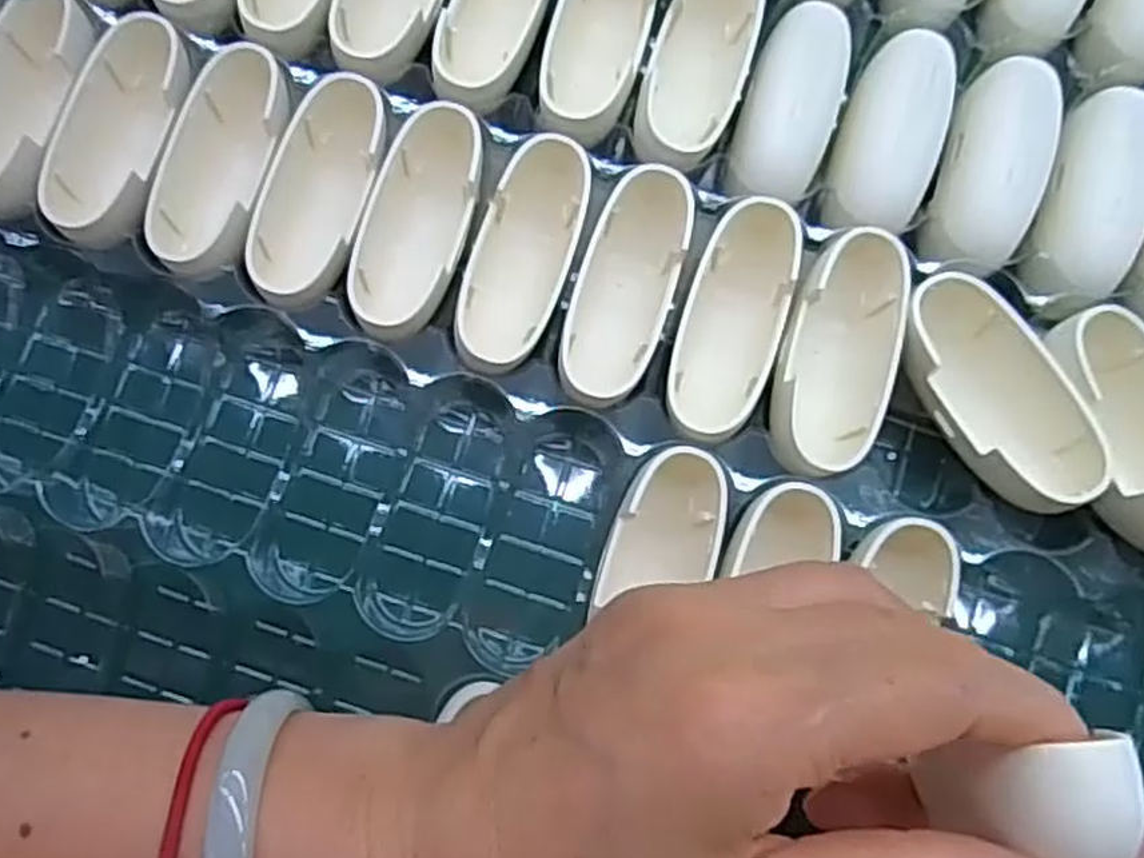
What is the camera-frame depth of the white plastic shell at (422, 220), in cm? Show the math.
Edge pixels: (457, 104), (378, 338)
True span across the view ≈ 7.3 cm
Span in pixels = √((457 − 378)² + (338 − 104)²) = 247 px
Focal length ≈ 920 px
Depth = focal length × true span / span in pixels = 920 × 7.3 / 247 = 27.2 cm
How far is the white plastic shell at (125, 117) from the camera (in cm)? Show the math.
Edge pixels: (153, 15), (71, 242)
True span across the view ≈ 7.3 cm
Span in pixels = √((153 − 71)² + (242 − 15)²) = 241 px
Depth = focal length × true span / span in pixels = 920 × 7.3 / 241 = 27.9 cm
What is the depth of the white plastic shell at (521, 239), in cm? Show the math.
Edge pixels: (563, 136), (480, 370)
True span across the view ≈ 7.2 cm
Span in pixels = √((563 − 480)² + (370 − 136)²) = 248 px
Depth = focal length × true span / span in pixels = 920 × 7.2 / 248 = 26.7 cm
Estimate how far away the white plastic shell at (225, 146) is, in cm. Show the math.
Edge pixels: (258, 45), (176, 275)
True span across the view ≈ 7.2 cm
Span in pixels = √((258 − 176)² + (275 − 45)²) = 244 px
Depth = focal length × true span / span in pixels = 920 × 7.2 / 244 = 27.1 cm
